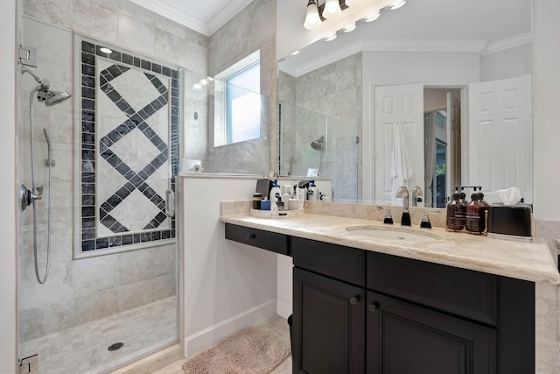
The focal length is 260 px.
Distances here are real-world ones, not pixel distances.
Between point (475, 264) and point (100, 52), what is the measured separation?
2486mm

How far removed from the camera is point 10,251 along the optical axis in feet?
3.39

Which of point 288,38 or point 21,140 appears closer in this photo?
point 21,140

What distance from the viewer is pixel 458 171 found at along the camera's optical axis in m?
1.26

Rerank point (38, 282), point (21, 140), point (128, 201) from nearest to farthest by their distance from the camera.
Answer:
point (21, 140)
point (38, 282)
point (128, 201)

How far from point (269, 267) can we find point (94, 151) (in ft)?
5.13

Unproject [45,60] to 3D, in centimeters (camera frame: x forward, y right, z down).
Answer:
(155, -140, -76)

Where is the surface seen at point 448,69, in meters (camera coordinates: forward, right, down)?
(1.30, 0.85, -0.59)

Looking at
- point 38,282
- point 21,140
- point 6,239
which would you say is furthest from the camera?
point 38,282

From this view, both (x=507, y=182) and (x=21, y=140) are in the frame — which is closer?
(x=507, y=182)

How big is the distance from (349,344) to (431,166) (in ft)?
3.13

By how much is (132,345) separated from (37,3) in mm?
2409

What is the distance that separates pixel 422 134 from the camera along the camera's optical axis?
1385 mm

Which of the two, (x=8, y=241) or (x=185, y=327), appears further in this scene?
(x=185, y=327)

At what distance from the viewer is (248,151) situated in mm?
2148

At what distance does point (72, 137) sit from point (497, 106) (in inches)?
96.3

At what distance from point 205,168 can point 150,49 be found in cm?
143

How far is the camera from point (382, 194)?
5.08 ft

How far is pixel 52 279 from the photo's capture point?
1694mm

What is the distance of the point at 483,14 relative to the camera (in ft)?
3.95

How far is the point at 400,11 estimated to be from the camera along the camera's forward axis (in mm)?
1475

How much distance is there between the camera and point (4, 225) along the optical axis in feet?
3.28

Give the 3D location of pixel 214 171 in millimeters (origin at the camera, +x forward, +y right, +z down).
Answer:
(1846, -466, -113)
